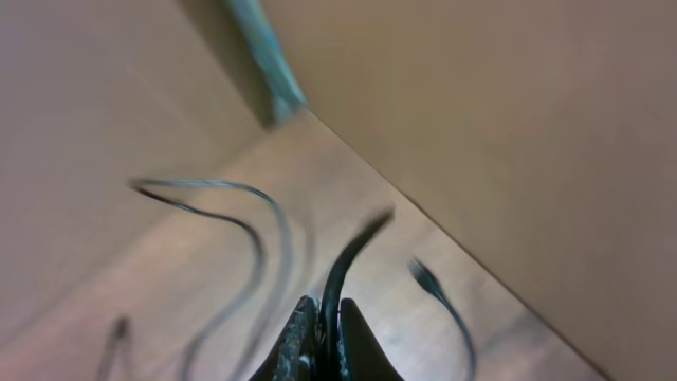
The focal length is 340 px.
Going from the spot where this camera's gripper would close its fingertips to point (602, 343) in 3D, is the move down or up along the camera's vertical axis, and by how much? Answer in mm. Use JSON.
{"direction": "down", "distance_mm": 83}

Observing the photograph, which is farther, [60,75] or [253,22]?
[253,22]

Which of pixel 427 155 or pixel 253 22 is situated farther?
pixel 253 22

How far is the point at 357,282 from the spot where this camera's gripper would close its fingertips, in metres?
0.300

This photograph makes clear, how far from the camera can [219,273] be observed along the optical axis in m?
0.428

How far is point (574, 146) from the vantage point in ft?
0.490

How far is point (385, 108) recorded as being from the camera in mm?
287

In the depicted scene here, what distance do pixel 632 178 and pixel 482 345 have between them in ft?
0.813

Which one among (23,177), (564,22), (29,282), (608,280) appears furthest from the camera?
(29,282)

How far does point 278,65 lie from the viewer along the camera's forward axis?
43.6 centimetres

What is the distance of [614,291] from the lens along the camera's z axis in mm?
199

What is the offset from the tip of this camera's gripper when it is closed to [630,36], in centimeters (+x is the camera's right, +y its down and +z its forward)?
(8.9, -8.1, 0.8)

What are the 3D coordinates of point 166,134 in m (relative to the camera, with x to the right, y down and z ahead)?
(-0.197, -0.063, 0.399)

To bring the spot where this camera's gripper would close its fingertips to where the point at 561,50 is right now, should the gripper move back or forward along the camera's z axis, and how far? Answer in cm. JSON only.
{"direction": "forward", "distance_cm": 2.9}

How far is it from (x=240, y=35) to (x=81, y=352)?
43.1cm

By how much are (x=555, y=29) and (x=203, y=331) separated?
1.398 ft

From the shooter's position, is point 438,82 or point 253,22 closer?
point 438,82

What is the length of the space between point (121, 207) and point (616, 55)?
48.0cm

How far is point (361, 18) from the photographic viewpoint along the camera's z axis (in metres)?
0.219

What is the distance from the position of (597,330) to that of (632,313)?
60 millimetres

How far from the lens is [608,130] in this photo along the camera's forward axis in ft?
0.428

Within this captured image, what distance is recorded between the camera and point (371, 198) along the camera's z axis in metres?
0.428

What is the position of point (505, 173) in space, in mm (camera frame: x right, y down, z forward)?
(104, -10, 209)

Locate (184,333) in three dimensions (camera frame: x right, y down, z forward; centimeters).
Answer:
(-17.9, 17.2, 40.4)

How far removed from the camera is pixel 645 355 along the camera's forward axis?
22.2cm

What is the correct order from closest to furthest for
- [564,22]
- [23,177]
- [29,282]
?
[564,22] < [23,177] < [29,282]

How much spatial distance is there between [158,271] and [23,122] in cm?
22.8
